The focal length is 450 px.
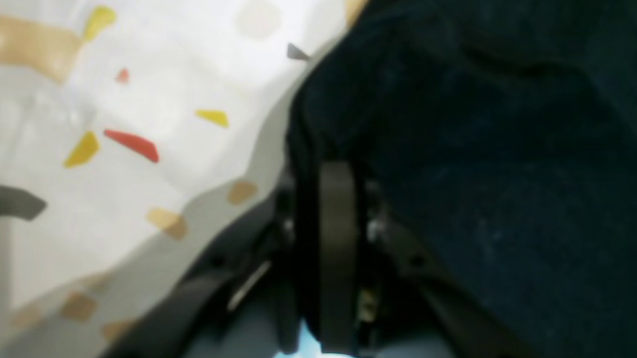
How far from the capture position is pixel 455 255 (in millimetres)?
128

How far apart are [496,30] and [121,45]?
0.11 m

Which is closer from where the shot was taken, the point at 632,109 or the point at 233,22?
the point at 233,22

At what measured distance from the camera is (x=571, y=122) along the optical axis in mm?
139

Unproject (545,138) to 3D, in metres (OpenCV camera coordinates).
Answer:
(0.070, -0.012, 0.138)

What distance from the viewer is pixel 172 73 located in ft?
0.37

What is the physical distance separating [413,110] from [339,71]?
2.3cm

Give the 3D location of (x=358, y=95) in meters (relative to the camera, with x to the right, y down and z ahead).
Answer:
(0.011, -0.022, 0.121)

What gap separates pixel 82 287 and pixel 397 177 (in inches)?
3.30

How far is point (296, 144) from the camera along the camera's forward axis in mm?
117

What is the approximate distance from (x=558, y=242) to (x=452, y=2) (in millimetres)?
80

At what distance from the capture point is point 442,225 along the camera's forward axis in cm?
12.9

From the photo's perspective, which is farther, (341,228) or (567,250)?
(567,250)

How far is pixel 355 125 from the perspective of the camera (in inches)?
4.75

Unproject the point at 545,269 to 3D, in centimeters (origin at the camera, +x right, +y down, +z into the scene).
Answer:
(7.0, 2.8, 13.4)

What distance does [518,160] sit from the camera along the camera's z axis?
13.9 centimetres

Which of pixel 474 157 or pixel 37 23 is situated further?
pixel 474 157

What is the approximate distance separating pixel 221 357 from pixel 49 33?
8.5 cm

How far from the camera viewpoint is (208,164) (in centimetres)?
11.2

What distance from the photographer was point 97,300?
0.10 meters
